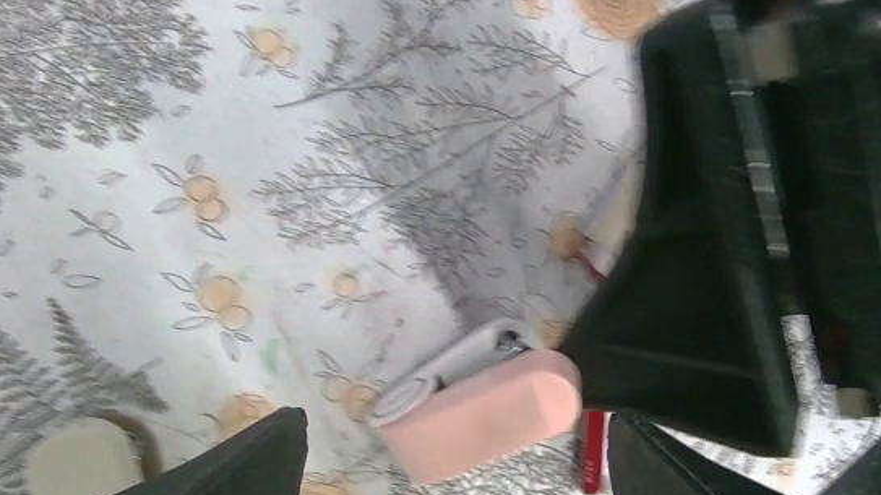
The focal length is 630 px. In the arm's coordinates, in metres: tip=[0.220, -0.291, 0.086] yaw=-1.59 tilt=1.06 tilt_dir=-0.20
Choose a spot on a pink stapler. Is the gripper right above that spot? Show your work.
Pink stapler: at (495, 395)
Going straight down, the gripper lands at: (405, 426)
Error right in the image ≈ 0.022 m
Error up in the image ≈ 0.008 m
Image right, in the arm's axes = (cos(yaw), sin(yaw)) = (cos(-1.59), sin(-1.59)) = (-0.019, -1.000)
Image up, in the arm's axes = (-sin(yaw), cos(yaw)) = (1.000, -0.019)
Move = error right × image right + error up × image up = 0.022 × (-0.019, -1.000) + 0.008 × (1.000, -0.019) = (0.008, -0.022) m
Goal = tip + move = (0.220, -0.291) + (0.008, -0.022) = (0.228, -0.313) m
Distance to move = √(0.008² + (-0.022)²) = 0.023 m
Lined up (within 0.02 m)? 0.023 ≥ 0.02, so no
